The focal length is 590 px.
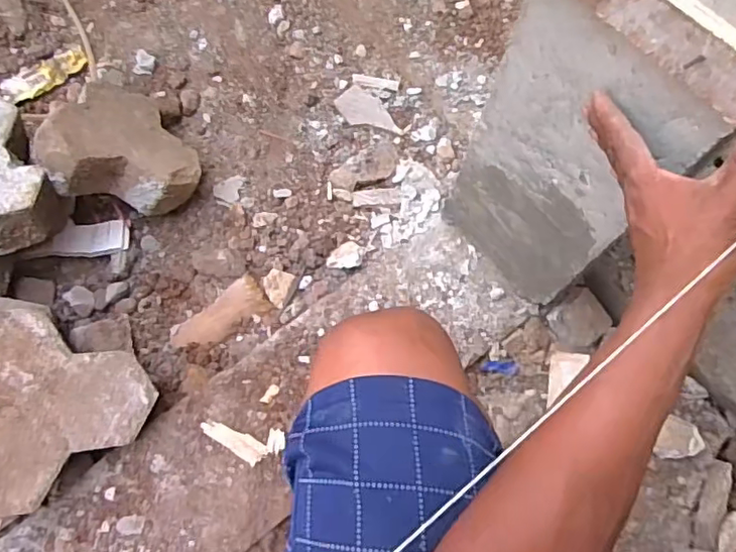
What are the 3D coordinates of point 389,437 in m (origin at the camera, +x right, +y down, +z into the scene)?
(0.013, 0.104, 0.403)

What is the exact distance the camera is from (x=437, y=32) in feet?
3.010

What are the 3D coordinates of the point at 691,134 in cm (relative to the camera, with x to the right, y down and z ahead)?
(22.1, -9.9, 40.9)

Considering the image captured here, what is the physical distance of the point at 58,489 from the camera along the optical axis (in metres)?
0.663

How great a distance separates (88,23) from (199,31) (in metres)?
0.179

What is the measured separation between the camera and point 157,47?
88.7 cm

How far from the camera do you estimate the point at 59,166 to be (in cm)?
64.6

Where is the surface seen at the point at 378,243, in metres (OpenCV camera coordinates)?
(0.012, -0.046, 0.785)

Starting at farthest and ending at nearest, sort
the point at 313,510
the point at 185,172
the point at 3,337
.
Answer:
1. the point at 185,172
2. the point at 3,337
3. the point at 313,510

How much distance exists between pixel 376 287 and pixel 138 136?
0.357 metres

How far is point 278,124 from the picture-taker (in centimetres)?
85.9

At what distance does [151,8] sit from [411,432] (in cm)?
84.0

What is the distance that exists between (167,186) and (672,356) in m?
0.572

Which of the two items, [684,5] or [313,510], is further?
[313,510]

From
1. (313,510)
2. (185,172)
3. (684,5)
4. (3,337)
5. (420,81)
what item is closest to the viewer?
(684,5)

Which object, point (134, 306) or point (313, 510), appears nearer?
point (313, 510)

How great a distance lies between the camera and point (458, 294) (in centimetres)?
75.1

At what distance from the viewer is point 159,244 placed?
77.6 cm

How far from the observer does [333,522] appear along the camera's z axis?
395 mm

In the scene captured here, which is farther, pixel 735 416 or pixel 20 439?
pixel 735 416

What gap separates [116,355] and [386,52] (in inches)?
23.55

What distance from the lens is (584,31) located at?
0.422 meters

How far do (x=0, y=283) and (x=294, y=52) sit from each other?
539mm
